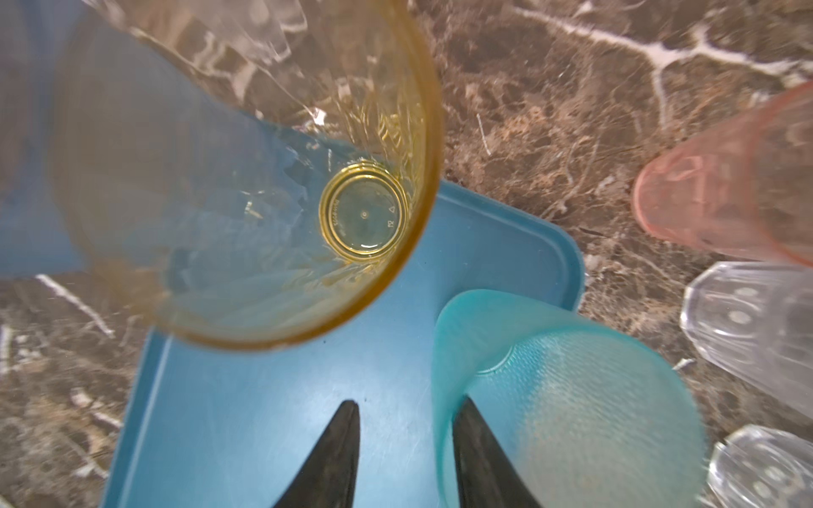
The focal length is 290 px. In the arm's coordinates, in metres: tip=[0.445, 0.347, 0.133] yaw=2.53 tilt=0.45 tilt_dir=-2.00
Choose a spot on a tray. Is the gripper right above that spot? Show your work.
Tray: at (230, 415)
Spot straight below the gripper: (416, 325)
Error right in the image ~ -0.139 m
Error up in the image ~ -0.065 m
Image right, in the arm's axes = (cos(yaw), sin(yaw)) = (cos(2.53), sin(2.53)) = (-0.819, 0.574)
Image up, in the arm's axes = (-sin(yaw), cos(yaw)) = (-0.574, -0.819)
Move = error right * image right + error up * image up = -0.139 * (-0.819, 0.574) + (-0.065) * (-0.574, -0.819) = (0.151, -0.027) m
Target = tip + move = (0.445, 0.347) + (0.151, -0.027) = (0.596, 0.320) m
Length of the move = sqrt(0.151**2 + (-0.027)**2) = 0.153 m
Lined up (within 0.02 m)? 0.153 >= 0.02, so no
